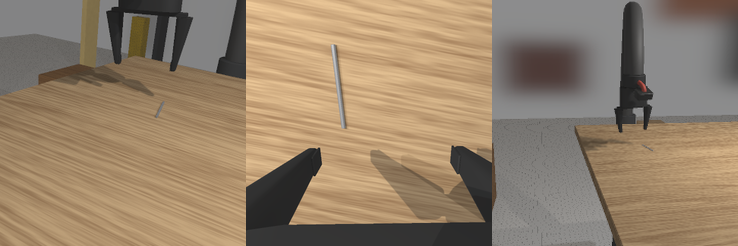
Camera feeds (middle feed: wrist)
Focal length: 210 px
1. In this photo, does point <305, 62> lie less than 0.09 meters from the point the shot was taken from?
No.
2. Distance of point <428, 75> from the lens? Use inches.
6.5
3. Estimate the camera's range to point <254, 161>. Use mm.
211
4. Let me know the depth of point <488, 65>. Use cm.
15.8
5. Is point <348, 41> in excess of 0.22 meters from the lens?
No.
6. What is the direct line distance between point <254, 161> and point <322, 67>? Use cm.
11.4
